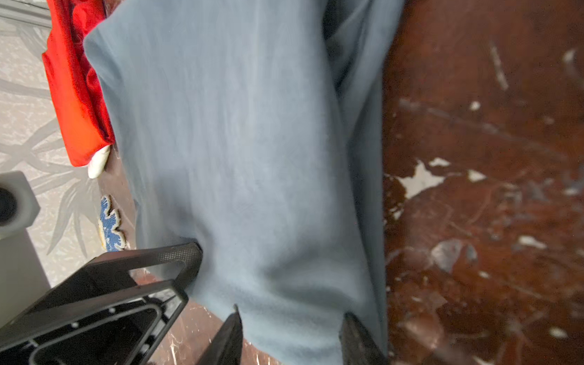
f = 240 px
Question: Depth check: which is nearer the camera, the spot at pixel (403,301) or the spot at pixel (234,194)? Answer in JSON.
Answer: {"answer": "spot at pixel (403,301)"}

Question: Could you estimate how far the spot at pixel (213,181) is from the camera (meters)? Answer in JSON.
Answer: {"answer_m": 0.123}

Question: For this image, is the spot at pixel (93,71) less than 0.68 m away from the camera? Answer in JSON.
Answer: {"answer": true}

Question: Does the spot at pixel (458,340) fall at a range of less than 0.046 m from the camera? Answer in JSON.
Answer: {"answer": false}

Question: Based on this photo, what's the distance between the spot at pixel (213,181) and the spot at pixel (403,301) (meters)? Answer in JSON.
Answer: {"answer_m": 0.099}

